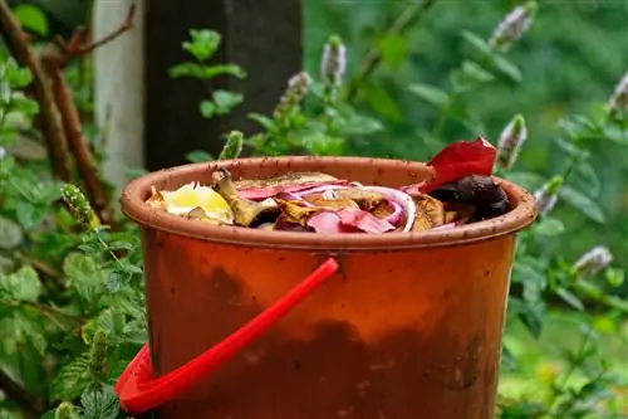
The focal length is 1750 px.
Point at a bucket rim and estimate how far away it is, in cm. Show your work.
Location: (319, 239)
Edges: (123, 205), (530, 220)
Apparent size = √((530 − 123)² + (220 − 205)²) = 407 px
Real size ≈ 27.1 cm
Depth = focal length × real size ÷ apparent size = 1750 × 27.1 ÷ 407 = 116.5 cm
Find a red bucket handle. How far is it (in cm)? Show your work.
Location: (205, 364)
Edges: (122, 404), (335, 271)
Apparent size = √((335 − 122)² + (404 − 271)²) = 251 px
Real size ≈ 17.0 cm
Depth = focal length × real size ÷ apparent size = 1750 × 17.0 ÷ 251 = 118.5 cm
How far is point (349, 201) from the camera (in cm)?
123.8
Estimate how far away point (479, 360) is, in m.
1.23
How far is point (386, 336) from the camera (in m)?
1.17
